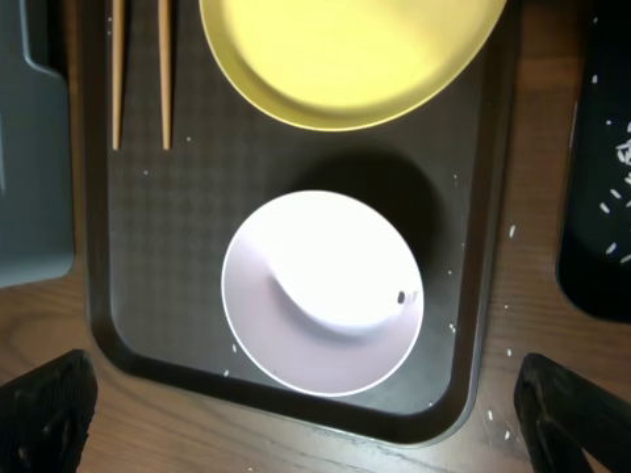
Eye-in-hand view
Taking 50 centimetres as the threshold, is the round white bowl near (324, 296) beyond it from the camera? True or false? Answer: false
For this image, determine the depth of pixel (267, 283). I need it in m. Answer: 0.288
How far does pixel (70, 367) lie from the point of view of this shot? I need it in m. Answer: 0.086
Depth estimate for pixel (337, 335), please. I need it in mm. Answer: 287
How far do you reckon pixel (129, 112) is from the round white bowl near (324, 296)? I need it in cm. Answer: 20.2
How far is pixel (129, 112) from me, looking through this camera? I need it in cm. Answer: 31.9
